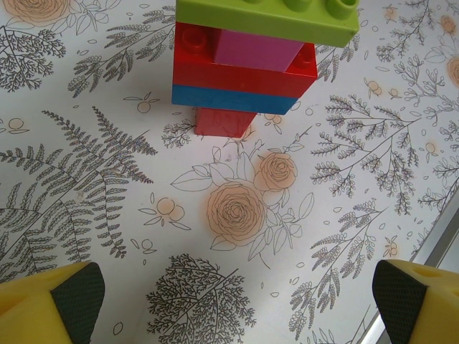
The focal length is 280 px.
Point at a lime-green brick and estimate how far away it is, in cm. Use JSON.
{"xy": [318, 21], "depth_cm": 9.4}
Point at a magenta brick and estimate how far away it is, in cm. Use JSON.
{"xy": [239, 49], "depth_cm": 10.6}
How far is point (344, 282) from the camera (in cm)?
18.3
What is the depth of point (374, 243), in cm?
19.5
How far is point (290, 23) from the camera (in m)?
0.09
